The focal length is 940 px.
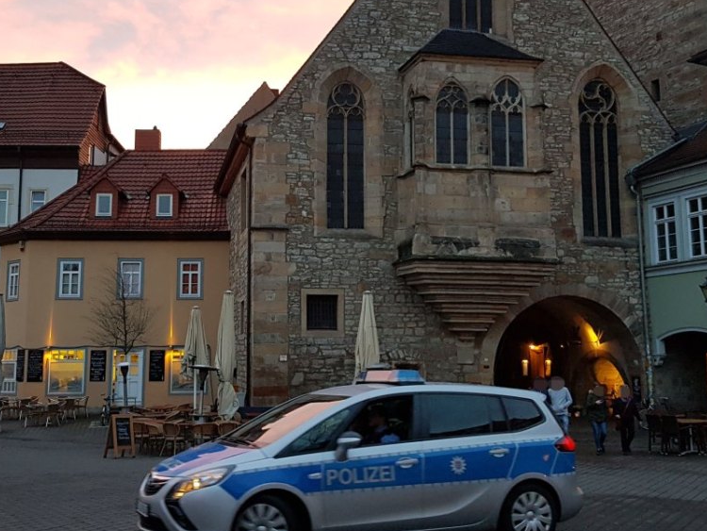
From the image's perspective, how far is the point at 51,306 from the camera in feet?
106

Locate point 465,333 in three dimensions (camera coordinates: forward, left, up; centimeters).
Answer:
(2439, -287, -174)

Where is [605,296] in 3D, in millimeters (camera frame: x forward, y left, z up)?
(26110, -6927, -845)

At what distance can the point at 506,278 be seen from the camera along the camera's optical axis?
2389 centimetres

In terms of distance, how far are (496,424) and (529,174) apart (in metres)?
15.7

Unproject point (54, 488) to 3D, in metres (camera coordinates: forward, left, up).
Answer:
(13.54, 4.34, -3.22)

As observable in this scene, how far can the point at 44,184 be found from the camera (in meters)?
38.2

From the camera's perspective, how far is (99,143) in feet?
141

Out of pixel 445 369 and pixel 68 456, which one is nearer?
pixel 68 456

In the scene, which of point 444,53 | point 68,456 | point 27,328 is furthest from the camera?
point 27,328

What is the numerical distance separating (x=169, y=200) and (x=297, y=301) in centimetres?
1180

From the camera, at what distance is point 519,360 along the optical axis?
3287 cm

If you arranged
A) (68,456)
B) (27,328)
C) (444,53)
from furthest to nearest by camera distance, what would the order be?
(27,328) > (444,53) > (68,456)

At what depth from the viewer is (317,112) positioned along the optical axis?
24.4 m

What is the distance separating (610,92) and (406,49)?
6.24 metres

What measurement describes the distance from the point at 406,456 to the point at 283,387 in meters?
14.6

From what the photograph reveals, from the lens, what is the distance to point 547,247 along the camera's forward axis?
2426 centimetres

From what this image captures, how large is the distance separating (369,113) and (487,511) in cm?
1698

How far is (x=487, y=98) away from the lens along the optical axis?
953 inches

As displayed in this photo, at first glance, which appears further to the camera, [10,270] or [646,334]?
[10,270]

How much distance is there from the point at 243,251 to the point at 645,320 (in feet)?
37.0

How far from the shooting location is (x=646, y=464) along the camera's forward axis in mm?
17611

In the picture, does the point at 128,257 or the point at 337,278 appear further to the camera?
the point at 128,257
